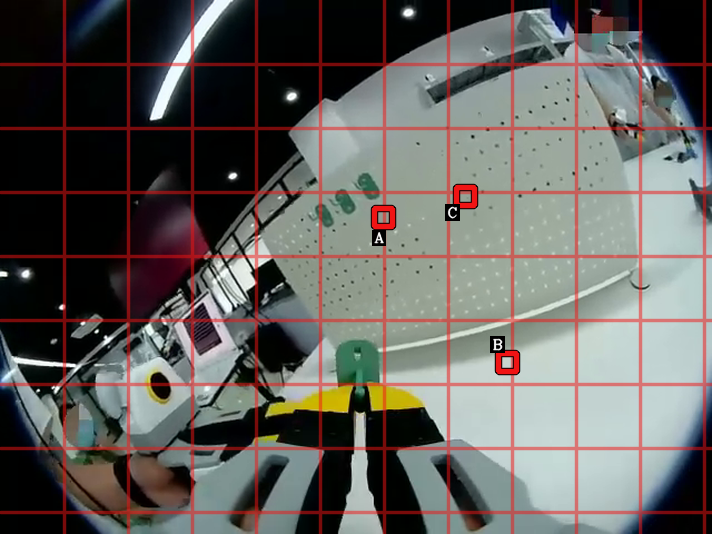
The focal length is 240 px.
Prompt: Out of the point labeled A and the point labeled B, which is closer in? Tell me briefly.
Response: The point labeled B is nearer the lens.

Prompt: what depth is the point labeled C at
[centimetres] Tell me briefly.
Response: It's 30.2 cm away.

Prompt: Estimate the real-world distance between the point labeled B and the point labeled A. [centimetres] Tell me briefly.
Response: Roughly 30.1 cm.

